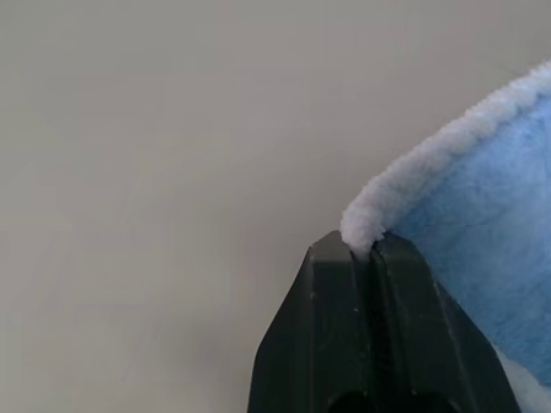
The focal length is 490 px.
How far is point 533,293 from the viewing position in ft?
0.31

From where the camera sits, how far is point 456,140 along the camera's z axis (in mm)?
93

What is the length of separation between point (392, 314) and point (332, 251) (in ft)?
0.06

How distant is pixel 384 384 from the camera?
0.216 feet

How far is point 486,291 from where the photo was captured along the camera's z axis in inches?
3.75

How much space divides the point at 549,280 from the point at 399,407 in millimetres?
54

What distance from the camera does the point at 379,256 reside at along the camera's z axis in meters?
0.08

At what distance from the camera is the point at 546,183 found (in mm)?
99

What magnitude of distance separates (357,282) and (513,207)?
4.6cm

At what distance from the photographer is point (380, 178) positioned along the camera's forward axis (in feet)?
0.28

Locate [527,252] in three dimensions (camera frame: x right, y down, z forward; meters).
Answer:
(0.052, 0.010, 0.097)

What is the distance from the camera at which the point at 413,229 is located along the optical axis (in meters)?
0.09

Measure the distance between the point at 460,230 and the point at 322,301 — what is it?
0.142 ft

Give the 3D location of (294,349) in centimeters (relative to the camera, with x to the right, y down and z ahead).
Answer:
(0.3, 1.9, 6.3)

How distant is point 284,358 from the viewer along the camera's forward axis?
6.3cm

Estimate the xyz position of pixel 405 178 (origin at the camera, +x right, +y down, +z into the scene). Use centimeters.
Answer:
(2.3, -0.5, 8.6)

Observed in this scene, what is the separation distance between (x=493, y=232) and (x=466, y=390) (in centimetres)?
4.8
